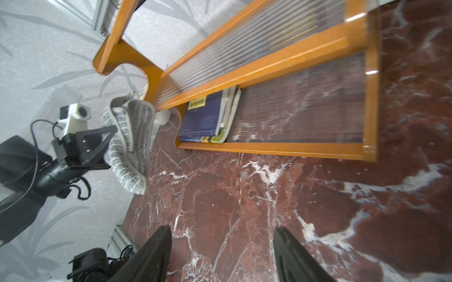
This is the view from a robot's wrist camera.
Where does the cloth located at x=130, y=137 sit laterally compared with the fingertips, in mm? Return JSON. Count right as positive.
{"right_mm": -187}
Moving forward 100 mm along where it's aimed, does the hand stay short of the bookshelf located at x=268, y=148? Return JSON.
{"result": true}
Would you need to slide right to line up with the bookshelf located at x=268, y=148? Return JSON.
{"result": true}
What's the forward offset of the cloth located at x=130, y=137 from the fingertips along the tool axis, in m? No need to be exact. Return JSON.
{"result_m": 0.23}
